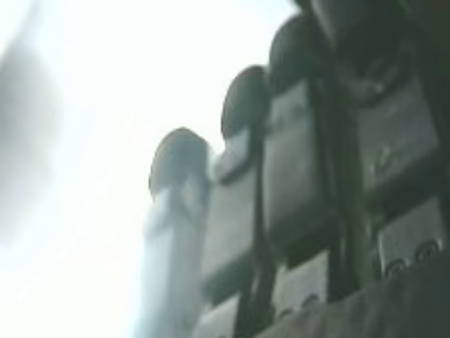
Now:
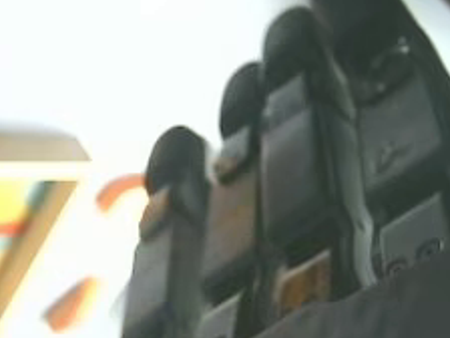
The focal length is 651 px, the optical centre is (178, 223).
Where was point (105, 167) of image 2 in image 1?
out of view
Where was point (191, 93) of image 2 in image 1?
out of view
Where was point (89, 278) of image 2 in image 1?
out of view
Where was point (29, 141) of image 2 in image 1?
out of view
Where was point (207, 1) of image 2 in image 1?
out of view
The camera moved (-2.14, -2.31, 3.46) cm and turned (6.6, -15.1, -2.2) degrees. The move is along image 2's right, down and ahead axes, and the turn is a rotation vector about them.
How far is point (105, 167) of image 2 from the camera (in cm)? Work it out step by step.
Match in image 1: out of view, so can't triangulate
Estimated depth ≈ 45.4 cm
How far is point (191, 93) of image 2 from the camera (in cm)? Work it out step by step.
Match in image 1: out of view, so can't triangulate
Estimated depth ≈ 45.1 cm
